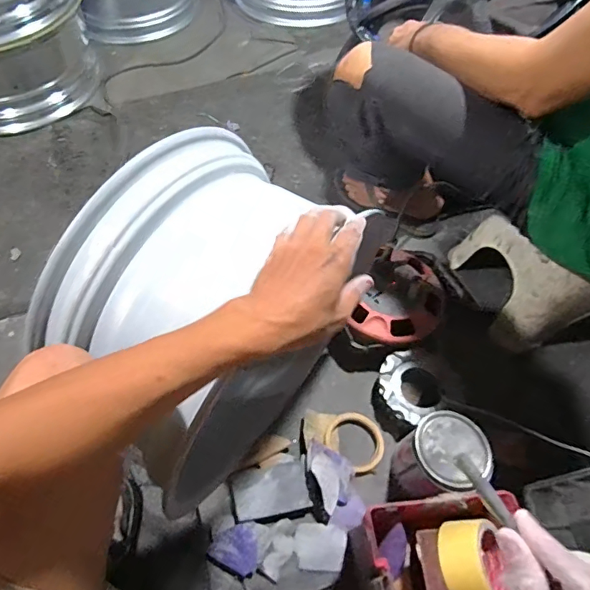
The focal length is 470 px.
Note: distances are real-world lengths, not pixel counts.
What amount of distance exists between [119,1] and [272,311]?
1.393 m

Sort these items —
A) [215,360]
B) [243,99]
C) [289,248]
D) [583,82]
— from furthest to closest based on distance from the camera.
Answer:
[243,99], [583,82], [289,248], [215,360]

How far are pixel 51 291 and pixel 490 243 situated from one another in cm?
74.5

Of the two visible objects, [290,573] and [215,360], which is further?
[290,573]

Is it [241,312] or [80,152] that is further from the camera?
[80,152]

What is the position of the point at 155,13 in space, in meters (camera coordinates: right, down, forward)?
(-0.430, -0.869, 1.329)

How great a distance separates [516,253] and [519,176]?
0.182 metres

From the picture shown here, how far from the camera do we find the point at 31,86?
109.1 centimetres

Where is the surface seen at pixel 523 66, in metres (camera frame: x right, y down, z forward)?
(0.260, -0.269, 0.577)

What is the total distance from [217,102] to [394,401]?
0.908m

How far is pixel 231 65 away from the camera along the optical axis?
4.370 feet

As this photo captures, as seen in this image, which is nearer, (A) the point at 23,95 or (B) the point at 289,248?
(B) the point at 289,248

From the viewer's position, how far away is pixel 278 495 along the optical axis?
2.430 ft

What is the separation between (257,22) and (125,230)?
1.243m

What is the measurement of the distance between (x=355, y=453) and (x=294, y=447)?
0.097m

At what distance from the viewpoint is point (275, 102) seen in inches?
48.88

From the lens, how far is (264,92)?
126.8cm

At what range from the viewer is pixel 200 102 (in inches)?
49.36

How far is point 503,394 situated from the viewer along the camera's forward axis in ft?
2.666

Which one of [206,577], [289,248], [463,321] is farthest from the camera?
[463,321]

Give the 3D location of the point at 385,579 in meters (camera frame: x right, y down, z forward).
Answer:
(0.100, 0.334, 0.603)

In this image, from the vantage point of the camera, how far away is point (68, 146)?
1.074 metres

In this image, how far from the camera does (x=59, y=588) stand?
354 millimetres
